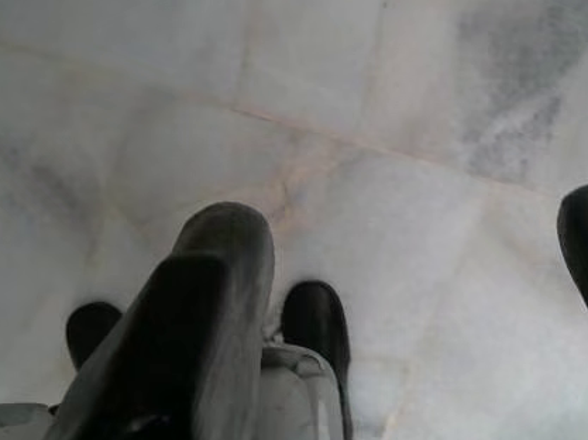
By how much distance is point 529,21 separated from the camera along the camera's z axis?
2.094ft

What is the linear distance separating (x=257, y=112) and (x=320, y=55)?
10.0 cm

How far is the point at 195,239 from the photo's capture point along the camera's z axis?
3.29 inches

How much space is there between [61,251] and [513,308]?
521 millimetres

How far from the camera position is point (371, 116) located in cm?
65.2

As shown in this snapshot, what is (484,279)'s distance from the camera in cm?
63.6

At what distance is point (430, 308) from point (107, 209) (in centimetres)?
38.6

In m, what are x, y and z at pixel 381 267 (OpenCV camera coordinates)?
(0.101, 0.053, 0.647)

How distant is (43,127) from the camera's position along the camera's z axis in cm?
68.7

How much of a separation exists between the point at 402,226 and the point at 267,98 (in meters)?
0.22

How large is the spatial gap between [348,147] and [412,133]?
0.248 ft

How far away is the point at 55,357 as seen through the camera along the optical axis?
0.68 m

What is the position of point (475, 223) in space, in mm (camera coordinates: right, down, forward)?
(210, 4, 638)

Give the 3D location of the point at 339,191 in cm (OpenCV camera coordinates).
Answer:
(5.3, -3.4, 65.3)

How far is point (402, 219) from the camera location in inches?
25.41

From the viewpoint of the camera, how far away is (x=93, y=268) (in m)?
0.68

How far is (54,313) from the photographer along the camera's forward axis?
0.68m

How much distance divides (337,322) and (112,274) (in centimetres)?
26.2
